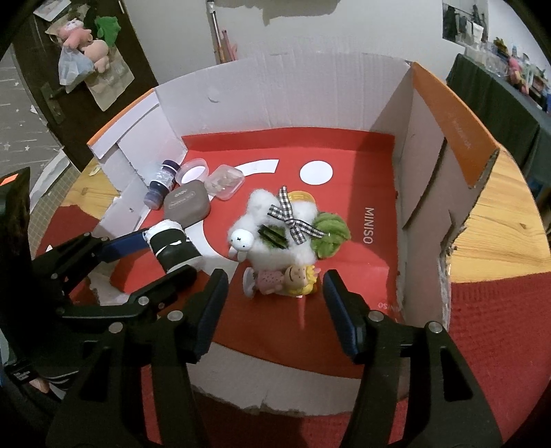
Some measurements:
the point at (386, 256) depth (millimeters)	138
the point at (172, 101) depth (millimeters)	204
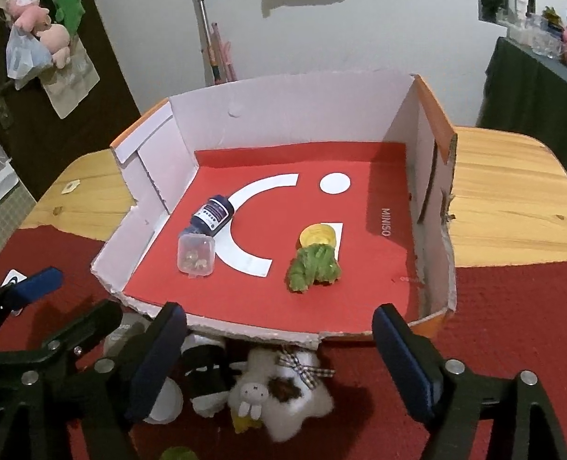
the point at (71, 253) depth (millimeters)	311
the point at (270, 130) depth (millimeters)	308
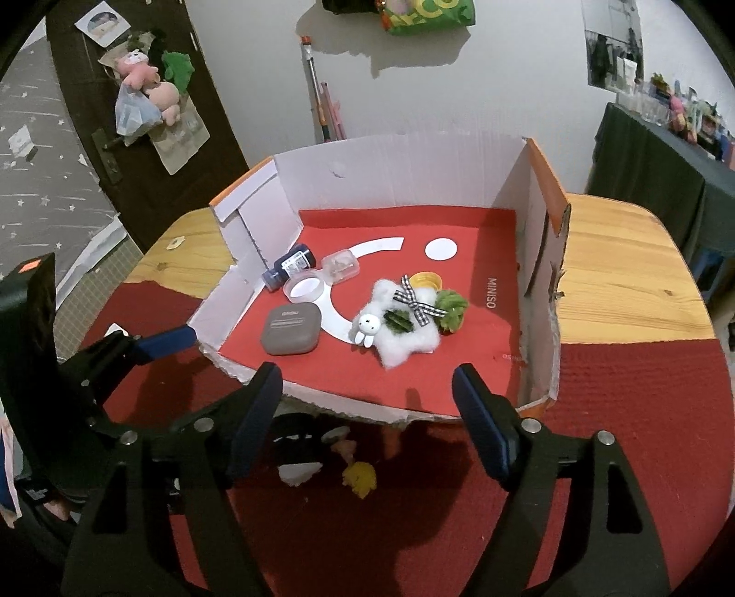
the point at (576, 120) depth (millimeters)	735
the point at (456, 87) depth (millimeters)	853
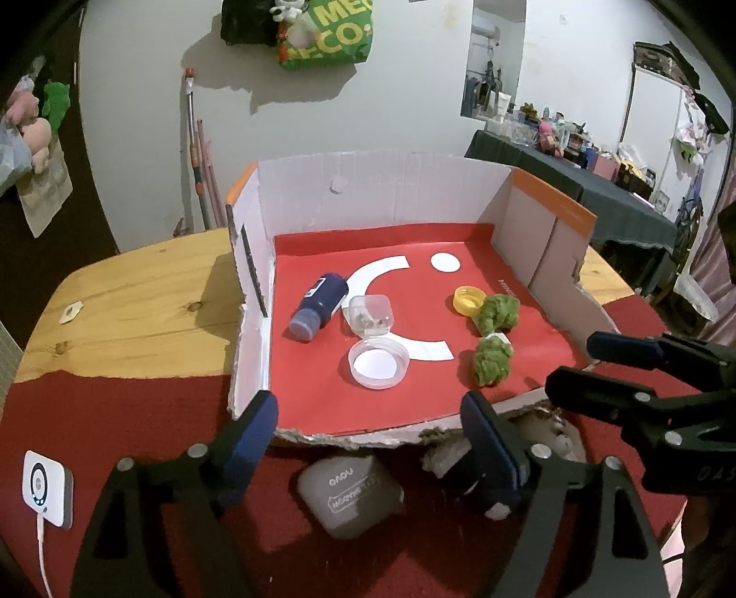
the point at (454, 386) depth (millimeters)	186
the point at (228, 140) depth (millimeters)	875
